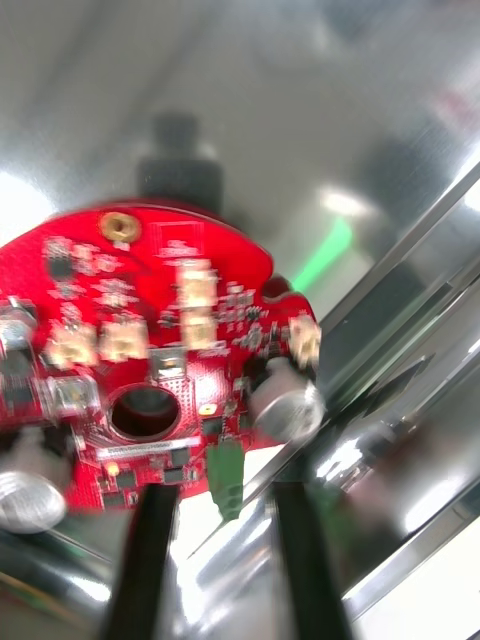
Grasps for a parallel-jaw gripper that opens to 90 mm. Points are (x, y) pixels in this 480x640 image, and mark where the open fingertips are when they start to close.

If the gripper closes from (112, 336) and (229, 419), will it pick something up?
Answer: No

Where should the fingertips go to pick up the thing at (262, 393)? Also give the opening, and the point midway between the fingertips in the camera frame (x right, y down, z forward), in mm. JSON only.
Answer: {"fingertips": [[237, 340], [333, 417]], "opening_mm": 37, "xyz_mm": [14, 18, 98]}

